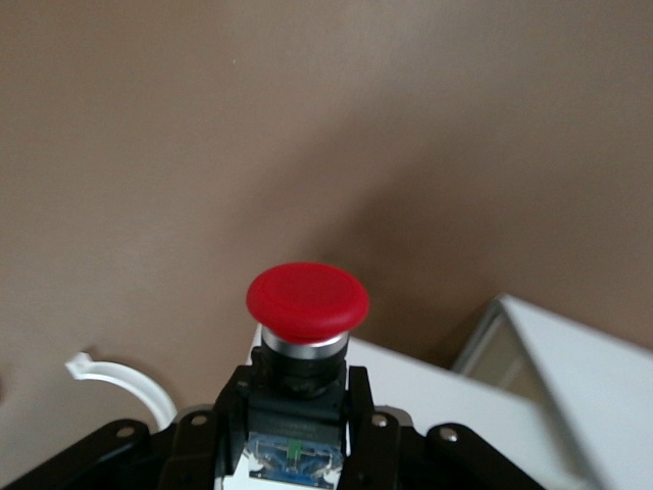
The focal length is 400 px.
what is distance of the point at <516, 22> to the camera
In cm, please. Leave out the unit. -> 30.6
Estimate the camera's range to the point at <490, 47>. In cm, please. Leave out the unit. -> 31.5
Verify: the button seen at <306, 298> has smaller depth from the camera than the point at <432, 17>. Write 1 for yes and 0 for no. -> 1
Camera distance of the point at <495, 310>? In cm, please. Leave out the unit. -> 39.0
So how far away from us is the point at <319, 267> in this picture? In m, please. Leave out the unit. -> 0.138
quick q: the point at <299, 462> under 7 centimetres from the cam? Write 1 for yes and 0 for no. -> 0
